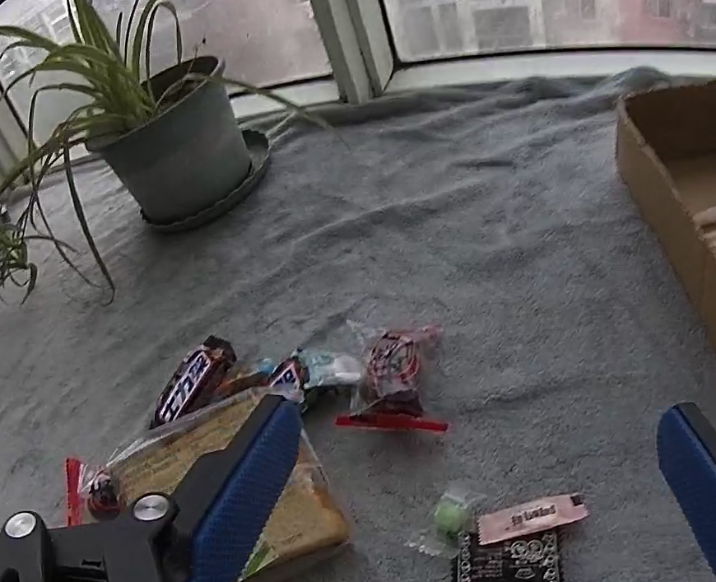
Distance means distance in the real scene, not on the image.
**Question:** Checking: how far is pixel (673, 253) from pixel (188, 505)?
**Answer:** 283 millimetres.

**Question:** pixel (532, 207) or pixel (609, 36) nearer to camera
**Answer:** Pixel (532, 207).

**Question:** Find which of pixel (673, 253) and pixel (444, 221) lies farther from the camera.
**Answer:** Pixel (444, 221).

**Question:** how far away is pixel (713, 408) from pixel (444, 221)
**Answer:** 222 millimetres.

